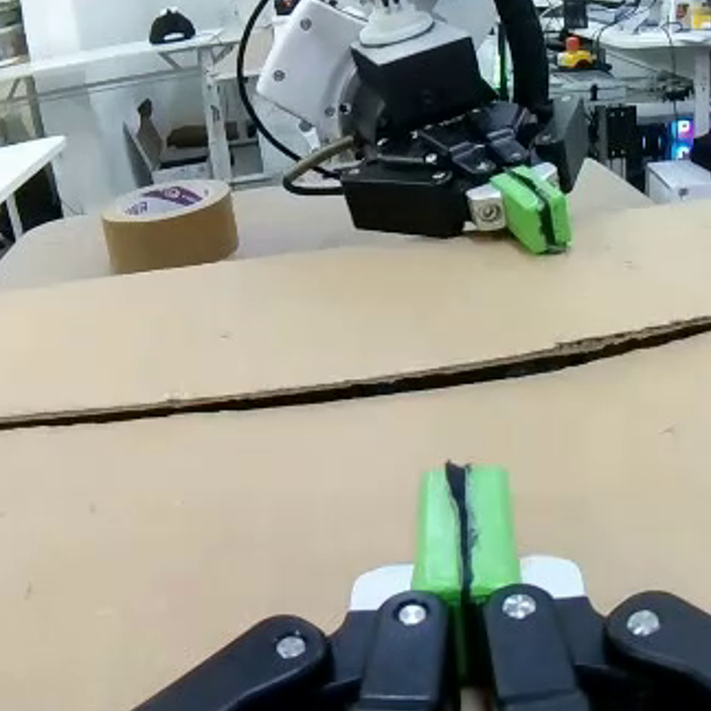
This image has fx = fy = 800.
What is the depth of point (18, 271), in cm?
63.8
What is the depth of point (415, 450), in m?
0.190
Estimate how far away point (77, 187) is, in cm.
378.1
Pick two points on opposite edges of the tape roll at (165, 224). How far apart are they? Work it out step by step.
Real span ≈ 10.7 cm
Opposite edges: (104, 234), (234, 216)
Apparent span = √((234 − 104)² + (234 − 216)²) = 131 px
